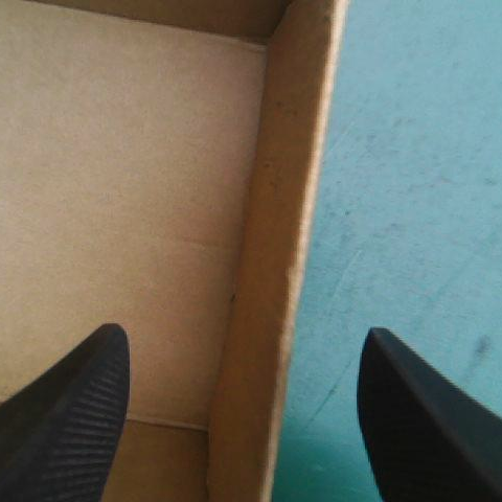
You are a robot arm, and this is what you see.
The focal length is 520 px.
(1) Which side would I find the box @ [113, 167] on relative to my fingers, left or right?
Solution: left
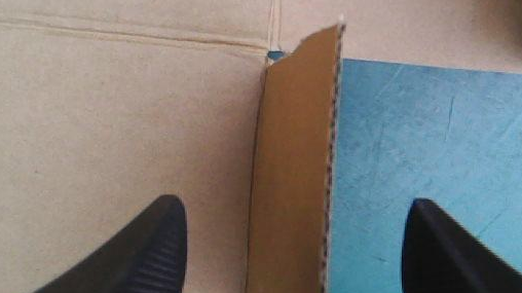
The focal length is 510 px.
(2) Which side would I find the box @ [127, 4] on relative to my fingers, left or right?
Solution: left
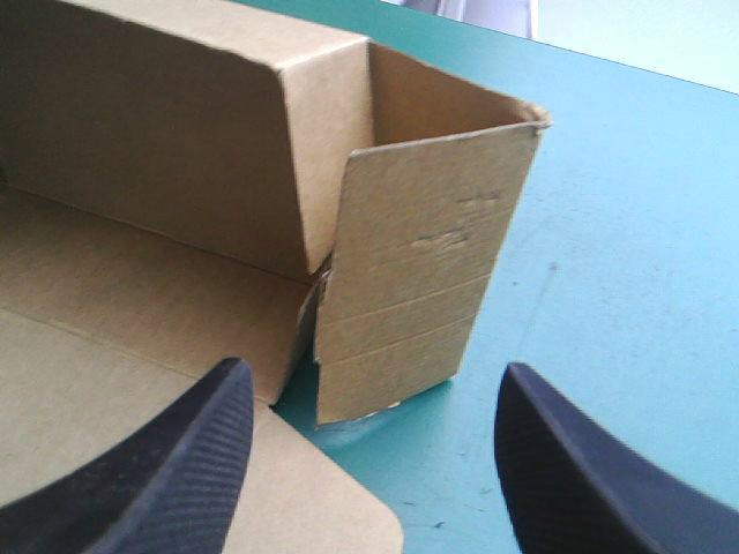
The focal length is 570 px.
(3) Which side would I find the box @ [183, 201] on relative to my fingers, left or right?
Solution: left
